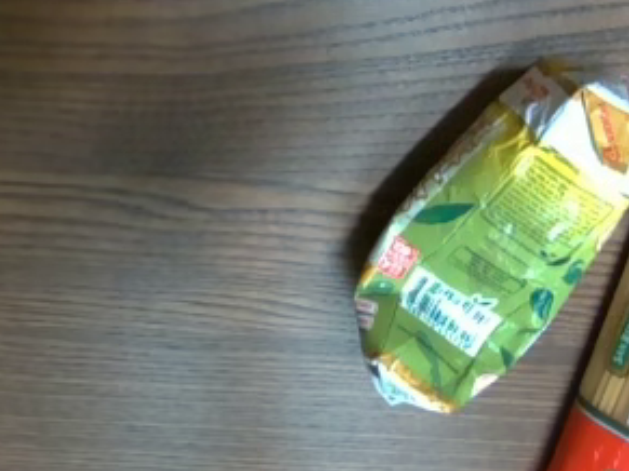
The 3D distance between point x=472, y=467 and point x=435, y=132 comes to 0.171 m.
Point x=48, y=96 has a depth from the camera of 0.260 m.
The nearer to the camera, of point x=493, y=364 and point x=472, y=467, is point x=493, y=364.
